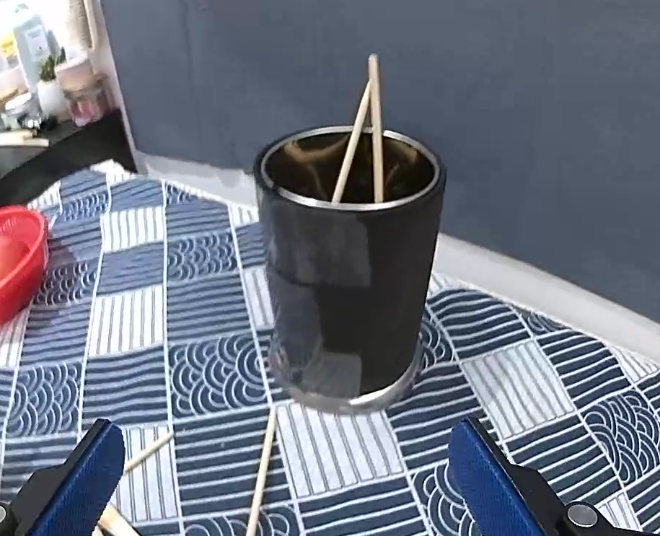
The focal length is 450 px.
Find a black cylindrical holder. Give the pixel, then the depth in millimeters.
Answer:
[347,286], 229 millimeters

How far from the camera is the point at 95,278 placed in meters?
0.41

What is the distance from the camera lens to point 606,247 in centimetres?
34.4

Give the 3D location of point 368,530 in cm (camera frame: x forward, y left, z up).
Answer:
(23.2, -2.7, -15.6)

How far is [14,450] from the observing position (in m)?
0.26

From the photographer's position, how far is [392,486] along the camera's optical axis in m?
0.26

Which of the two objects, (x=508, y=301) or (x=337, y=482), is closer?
(x=337, y=482)

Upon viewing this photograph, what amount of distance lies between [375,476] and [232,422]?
106 millimetres

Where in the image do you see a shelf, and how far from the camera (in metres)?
(8, 163), 0.509 metres

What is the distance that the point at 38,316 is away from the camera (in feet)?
1.19

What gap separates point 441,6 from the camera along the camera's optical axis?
306 mm

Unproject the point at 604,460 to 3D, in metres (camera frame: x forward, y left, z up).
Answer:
(0.256, -0.205, -0.133)

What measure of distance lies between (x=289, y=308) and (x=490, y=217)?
23.7 cm

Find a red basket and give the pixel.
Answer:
(22, 228)

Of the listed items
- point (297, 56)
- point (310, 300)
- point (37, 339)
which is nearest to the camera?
point (310, 300)

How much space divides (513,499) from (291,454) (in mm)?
218

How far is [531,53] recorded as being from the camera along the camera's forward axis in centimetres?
29.1

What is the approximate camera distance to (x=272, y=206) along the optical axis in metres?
0.22

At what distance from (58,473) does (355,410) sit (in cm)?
23.9

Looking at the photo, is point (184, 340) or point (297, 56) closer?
point (184, 340)
